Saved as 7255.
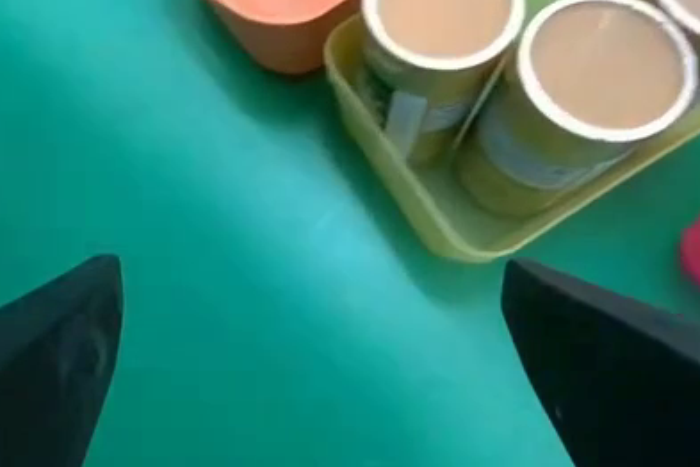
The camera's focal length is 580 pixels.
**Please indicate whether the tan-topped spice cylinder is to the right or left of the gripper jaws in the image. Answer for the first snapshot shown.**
right

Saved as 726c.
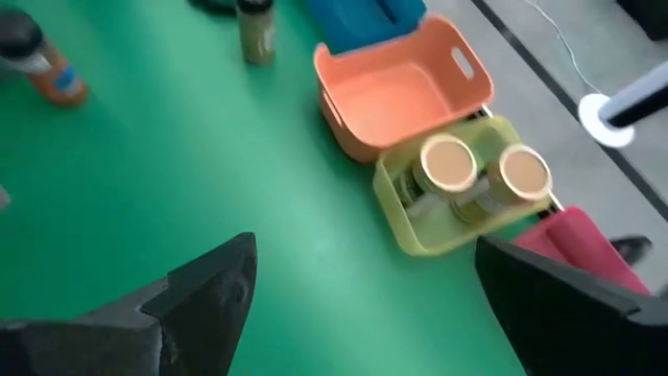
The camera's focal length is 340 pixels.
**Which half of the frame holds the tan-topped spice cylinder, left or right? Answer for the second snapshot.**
right

